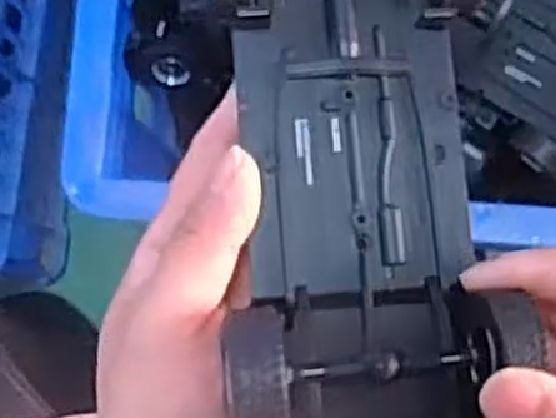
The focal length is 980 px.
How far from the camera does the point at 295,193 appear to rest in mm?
294

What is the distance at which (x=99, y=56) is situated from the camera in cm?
55.3

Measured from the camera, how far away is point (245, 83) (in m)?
0.300

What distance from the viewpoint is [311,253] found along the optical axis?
0.954ft

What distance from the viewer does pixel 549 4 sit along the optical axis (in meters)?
0.474

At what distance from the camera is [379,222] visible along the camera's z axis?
11.60 inches

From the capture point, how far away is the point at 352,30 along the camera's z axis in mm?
305

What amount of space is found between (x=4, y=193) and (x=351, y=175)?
1.938ft

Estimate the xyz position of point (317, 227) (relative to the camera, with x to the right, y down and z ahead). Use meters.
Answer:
(0.012, 0.005, 0.293)

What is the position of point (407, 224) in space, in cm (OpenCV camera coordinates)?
(4.0, 0.5, 29.5)

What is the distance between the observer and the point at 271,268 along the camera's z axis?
288 mm

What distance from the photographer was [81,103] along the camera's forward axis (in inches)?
21.46

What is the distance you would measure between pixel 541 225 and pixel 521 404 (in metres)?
0.277

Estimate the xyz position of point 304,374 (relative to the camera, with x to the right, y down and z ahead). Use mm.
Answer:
(8, 46, 272)
